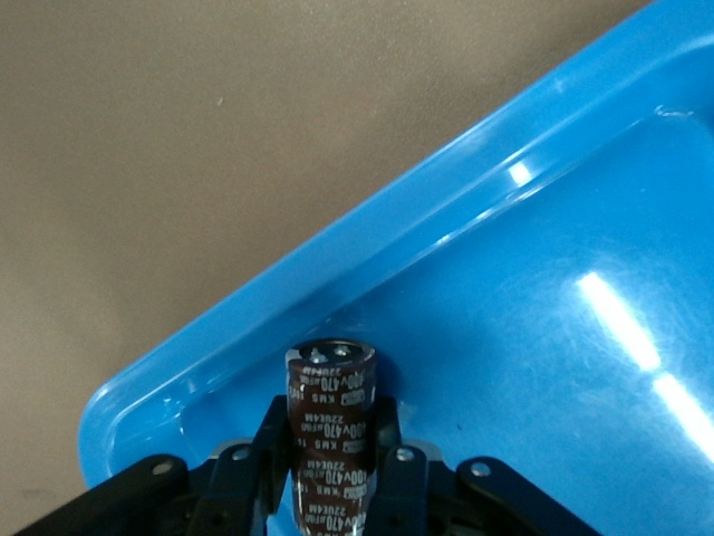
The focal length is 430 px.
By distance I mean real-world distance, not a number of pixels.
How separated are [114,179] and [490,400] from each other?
0.167 m

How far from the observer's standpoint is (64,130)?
17.3 centimetres

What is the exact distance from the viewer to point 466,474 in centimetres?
10.8

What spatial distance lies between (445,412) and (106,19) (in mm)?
192

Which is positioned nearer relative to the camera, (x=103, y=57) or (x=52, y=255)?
(x=103, y=57)

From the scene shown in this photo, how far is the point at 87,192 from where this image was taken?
176 mm

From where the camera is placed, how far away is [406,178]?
11.4cm

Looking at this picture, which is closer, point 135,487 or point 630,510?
point 135,487

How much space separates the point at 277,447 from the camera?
0.130 meters

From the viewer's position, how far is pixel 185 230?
0.552ft

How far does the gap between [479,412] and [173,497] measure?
0.099m

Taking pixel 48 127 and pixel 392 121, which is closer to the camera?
pixel 392 121

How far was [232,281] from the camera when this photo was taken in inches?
6.56

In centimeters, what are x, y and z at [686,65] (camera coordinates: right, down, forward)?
(7.7, -4.9, 10.1)

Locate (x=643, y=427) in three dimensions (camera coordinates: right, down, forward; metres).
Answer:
(0.092, 0.050, 0.140)

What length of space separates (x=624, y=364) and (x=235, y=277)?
0.138 metres

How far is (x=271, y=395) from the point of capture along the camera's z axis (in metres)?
0.167

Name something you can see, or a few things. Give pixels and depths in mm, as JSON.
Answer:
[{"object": "tray floor", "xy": [536, 335], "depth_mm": 142}, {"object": "electrolytic capacitor", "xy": [330, 430], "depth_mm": 131}]
